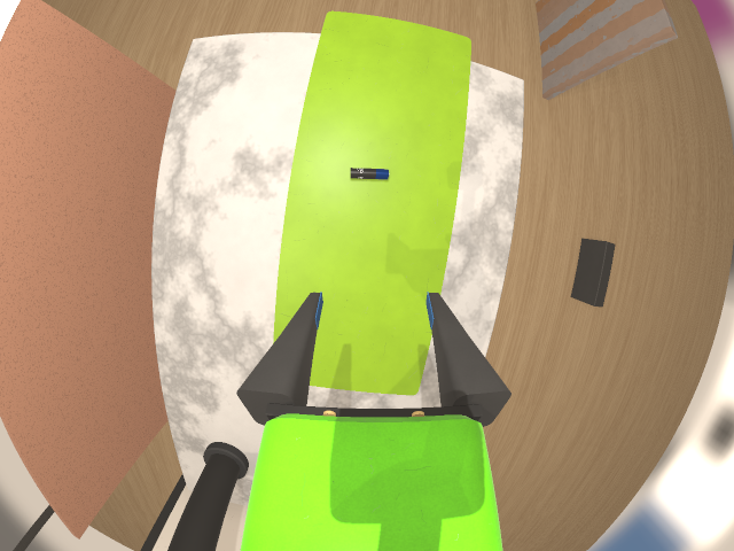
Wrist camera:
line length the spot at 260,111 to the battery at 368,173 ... 18.1cm.
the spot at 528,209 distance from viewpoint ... 134.4cm.
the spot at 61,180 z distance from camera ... 28.3cm.
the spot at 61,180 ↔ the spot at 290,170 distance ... 41.0cm.
